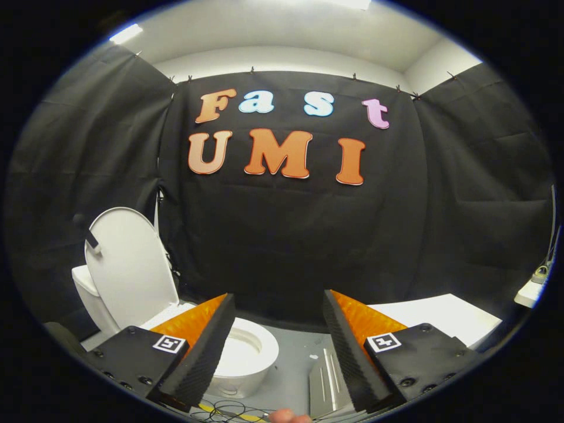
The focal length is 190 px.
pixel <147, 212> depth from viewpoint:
119.9 cm
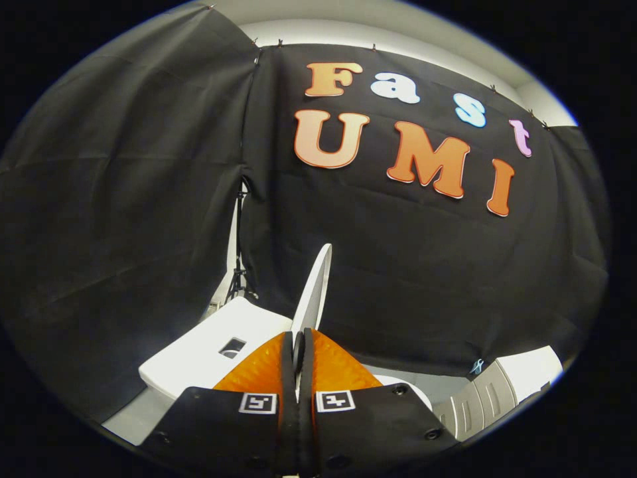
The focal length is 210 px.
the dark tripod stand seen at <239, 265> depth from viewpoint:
133.6 cm
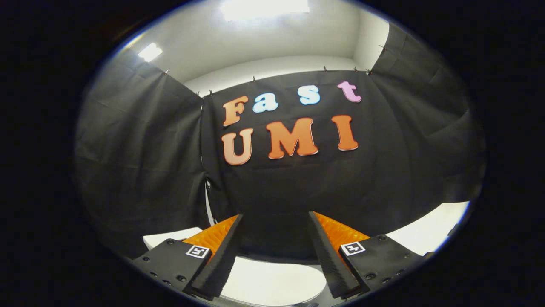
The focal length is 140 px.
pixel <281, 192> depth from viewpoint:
105.2 cm
